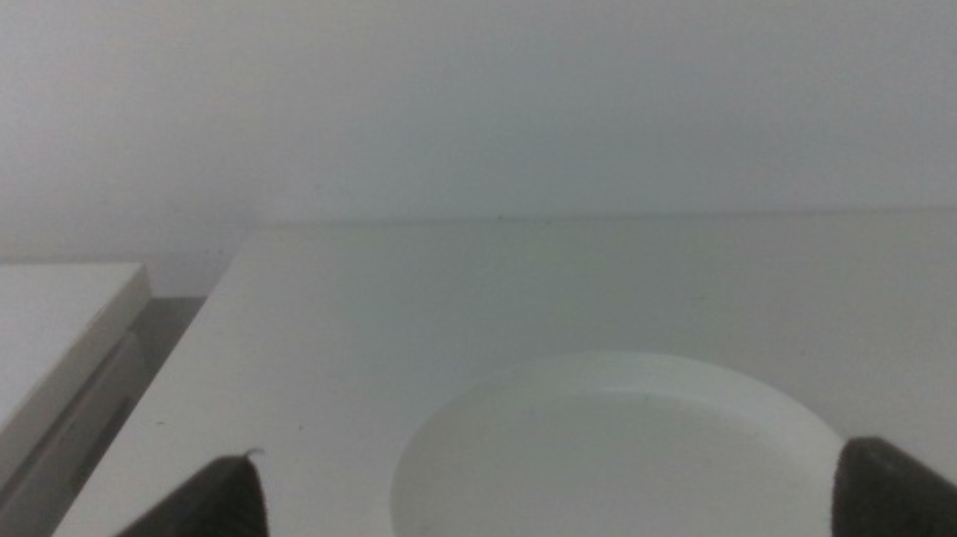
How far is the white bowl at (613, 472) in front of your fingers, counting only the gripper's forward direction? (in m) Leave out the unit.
0.232
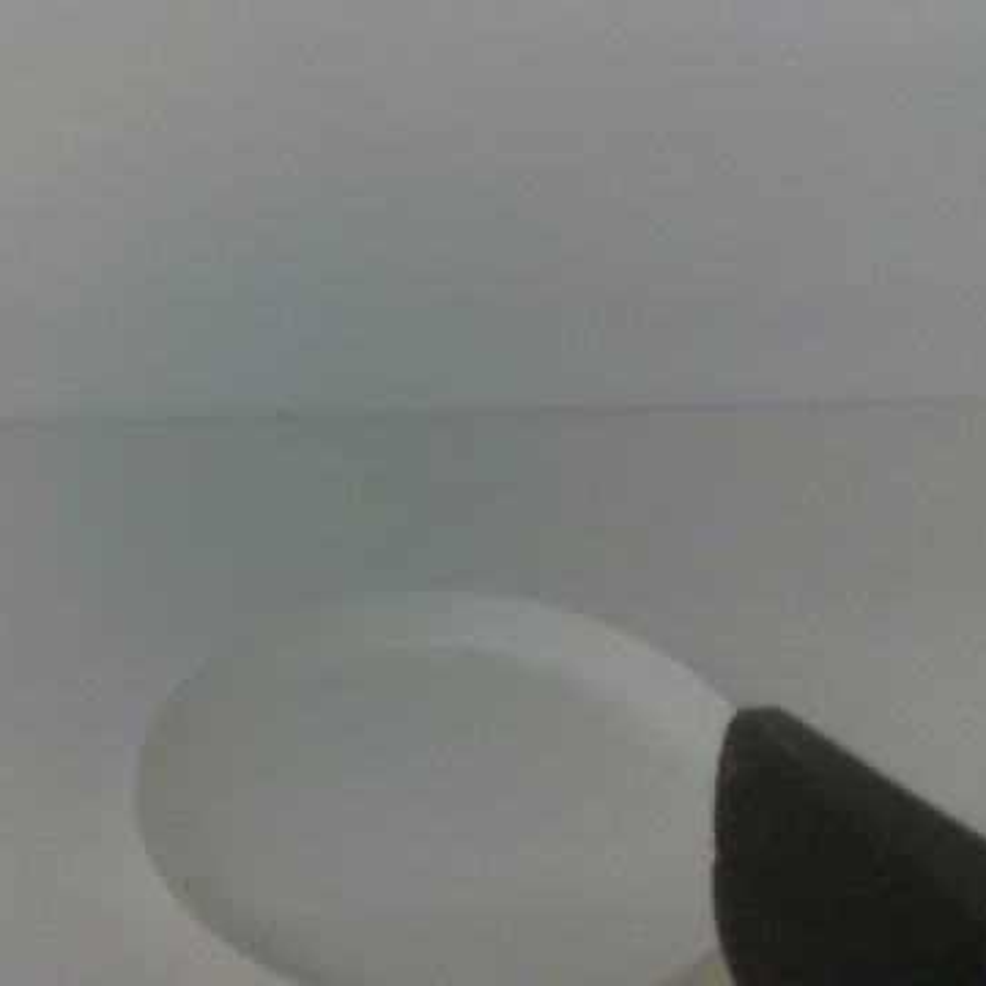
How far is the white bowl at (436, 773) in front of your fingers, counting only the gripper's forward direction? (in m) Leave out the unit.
0.223
